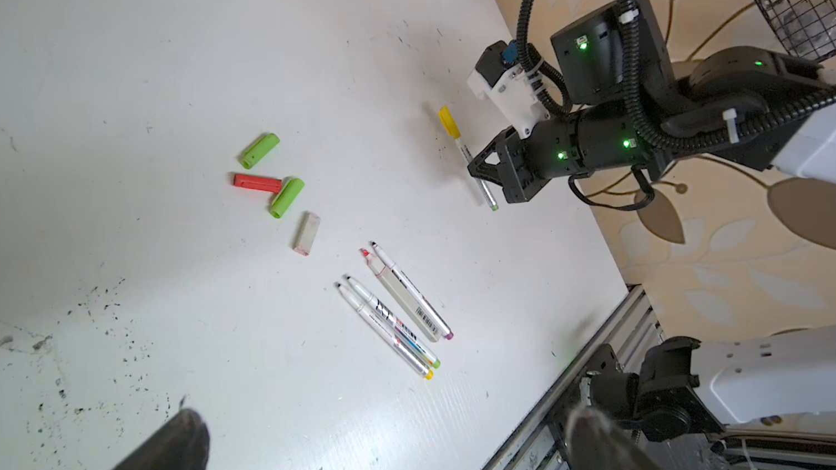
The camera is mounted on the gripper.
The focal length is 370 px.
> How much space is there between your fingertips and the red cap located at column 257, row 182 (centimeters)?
26.8
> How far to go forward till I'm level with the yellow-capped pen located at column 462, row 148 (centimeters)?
43.1
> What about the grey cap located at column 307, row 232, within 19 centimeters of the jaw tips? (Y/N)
N
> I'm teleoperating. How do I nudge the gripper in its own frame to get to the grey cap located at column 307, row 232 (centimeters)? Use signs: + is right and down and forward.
(-7.6, +7.6, +23.7)
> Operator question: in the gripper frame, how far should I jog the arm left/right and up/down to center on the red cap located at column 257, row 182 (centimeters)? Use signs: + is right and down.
(-11.6, +3.1)
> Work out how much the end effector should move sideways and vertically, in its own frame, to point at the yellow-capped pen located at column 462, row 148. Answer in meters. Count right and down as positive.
(+0.100, +0.061)
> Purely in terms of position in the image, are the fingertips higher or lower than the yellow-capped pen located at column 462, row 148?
lower
